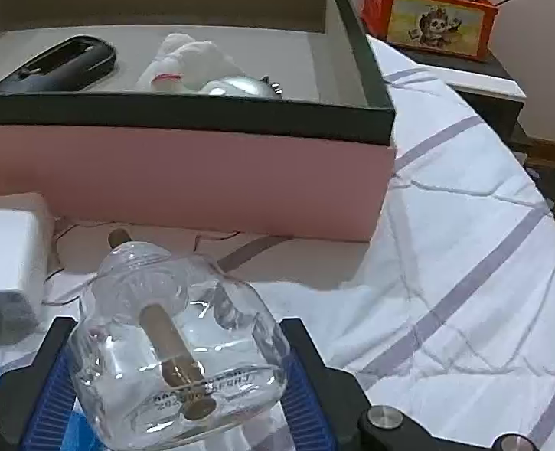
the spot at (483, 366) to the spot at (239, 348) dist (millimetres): 95
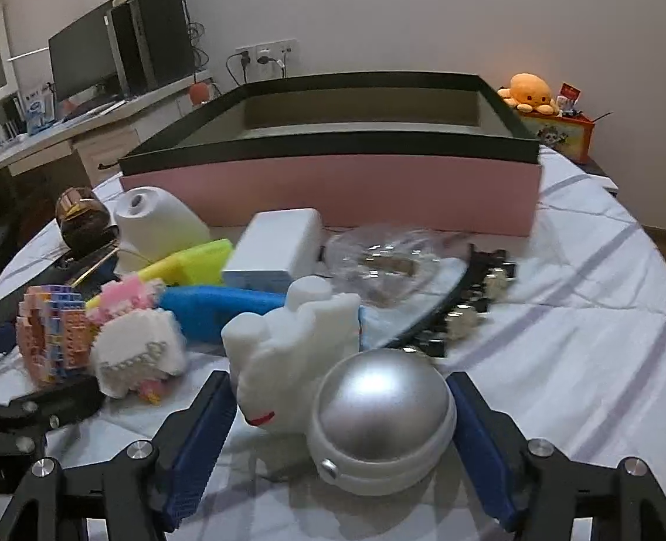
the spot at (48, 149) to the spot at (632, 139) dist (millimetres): 2245
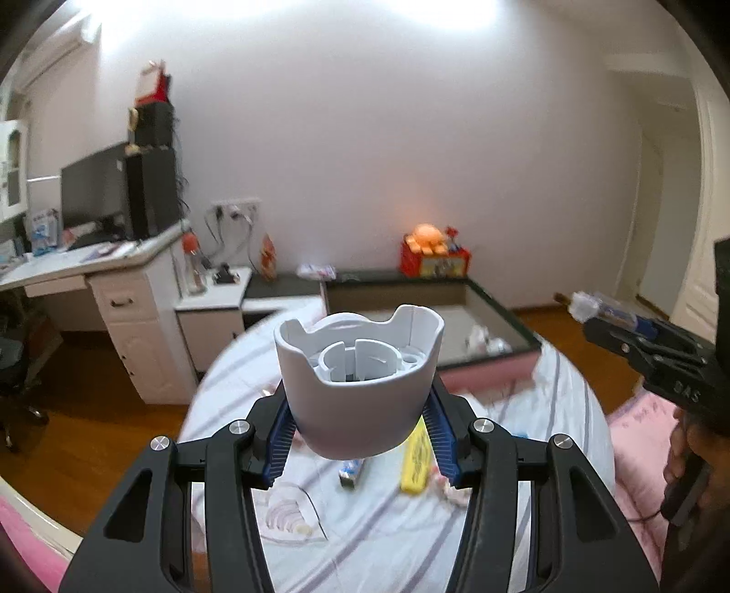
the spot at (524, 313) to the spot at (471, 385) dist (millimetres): 2009
